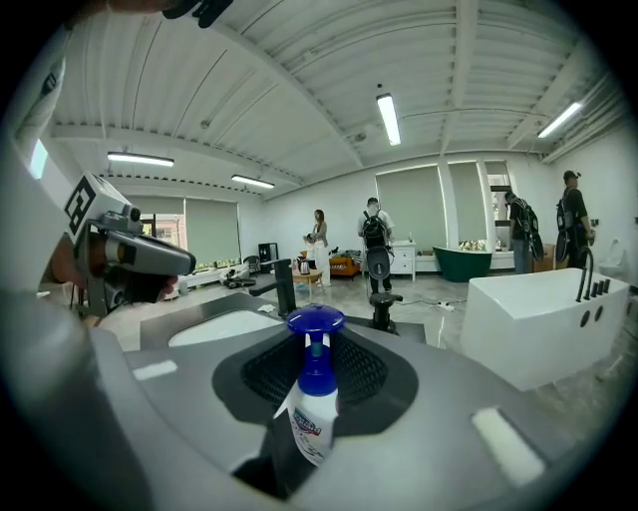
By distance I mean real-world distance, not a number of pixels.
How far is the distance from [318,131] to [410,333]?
119.31 inches

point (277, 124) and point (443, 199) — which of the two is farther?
point (443, 199)

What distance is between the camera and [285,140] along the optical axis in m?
2.414

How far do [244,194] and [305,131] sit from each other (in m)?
3.501

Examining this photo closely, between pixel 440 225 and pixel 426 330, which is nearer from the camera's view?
pixel 426 330

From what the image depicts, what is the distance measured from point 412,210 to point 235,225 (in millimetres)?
5332

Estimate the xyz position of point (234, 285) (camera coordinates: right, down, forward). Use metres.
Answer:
(-2.189, 0.918, 3.505)

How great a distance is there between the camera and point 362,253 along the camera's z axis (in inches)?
153.83

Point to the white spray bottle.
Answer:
(311, 420)

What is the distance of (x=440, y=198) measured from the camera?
2.880 metres

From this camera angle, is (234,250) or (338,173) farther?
(234,250)

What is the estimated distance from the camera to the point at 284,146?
260.6cm

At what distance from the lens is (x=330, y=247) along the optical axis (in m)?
4.349

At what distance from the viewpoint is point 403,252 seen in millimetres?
2884

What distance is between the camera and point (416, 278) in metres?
2.908

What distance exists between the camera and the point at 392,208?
3.483 metres

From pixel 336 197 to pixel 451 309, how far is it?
367.8 centimetres

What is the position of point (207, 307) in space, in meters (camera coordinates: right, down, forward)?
(-0.478, 0.246, 0.531)
